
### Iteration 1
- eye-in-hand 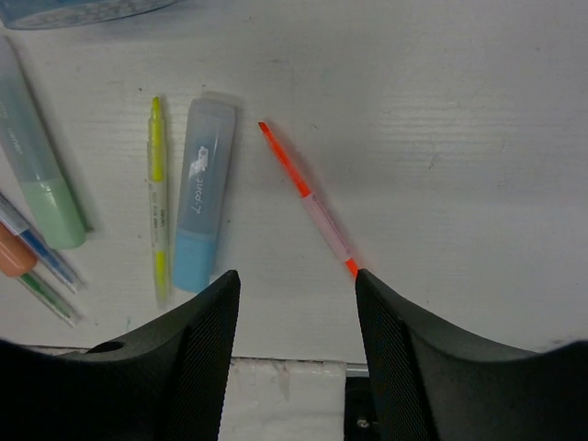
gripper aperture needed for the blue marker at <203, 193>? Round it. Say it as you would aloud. two centimetres
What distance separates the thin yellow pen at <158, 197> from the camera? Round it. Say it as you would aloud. twenty-one centimetres

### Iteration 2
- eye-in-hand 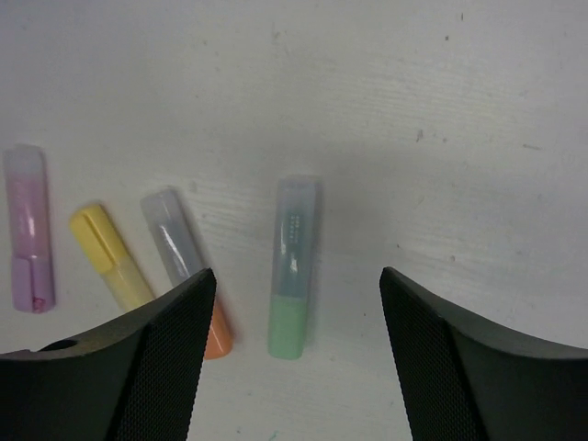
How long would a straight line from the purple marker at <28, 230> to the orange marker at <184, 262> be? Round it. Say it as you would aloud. eleven centimetres
